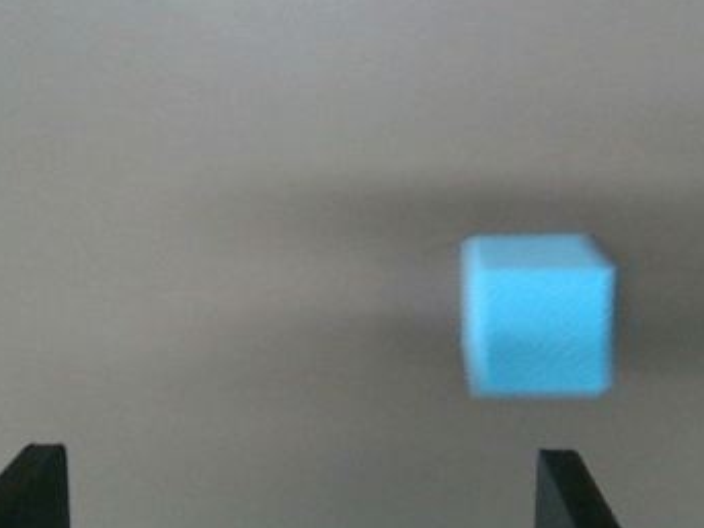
Q1. aim check on the blue block, tolerance 5 centimeters
(yes/no)
A1. No.

Q2. The blue block: how far in front of the fingers, along the direction the hand points?
A2. 19.7 centimeters.

